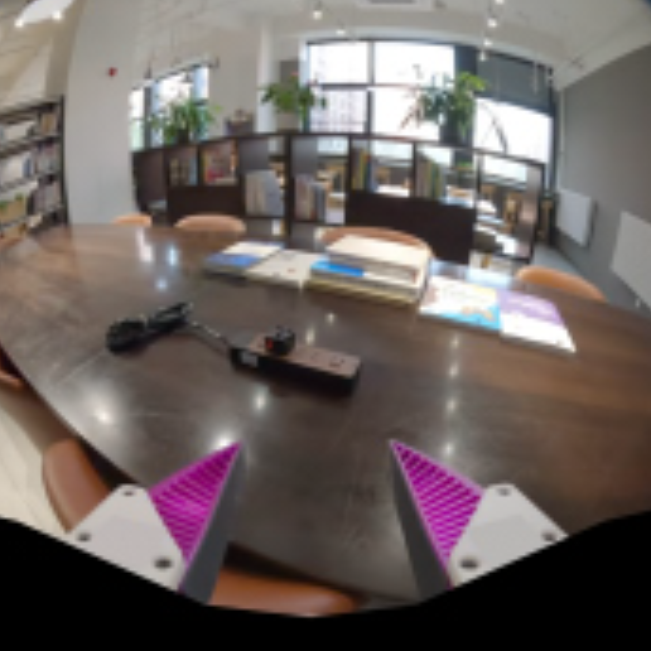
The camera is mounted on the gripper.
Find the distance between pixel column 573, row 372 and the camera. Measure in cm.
Around 53.0 centimeters.
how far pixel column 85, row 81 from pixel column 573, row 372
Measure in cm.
I'd say 486.4 centimeters.
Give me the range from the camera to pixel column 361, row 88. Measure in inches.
Maybe 204.6 inches.
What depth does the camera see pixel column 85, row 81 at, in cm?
The depth is 223.9 centimeters.
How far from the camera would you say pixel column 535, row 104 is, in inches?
About 157.4 inches from the camera.
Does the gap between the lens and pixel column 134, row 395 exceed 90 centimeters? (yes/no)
no
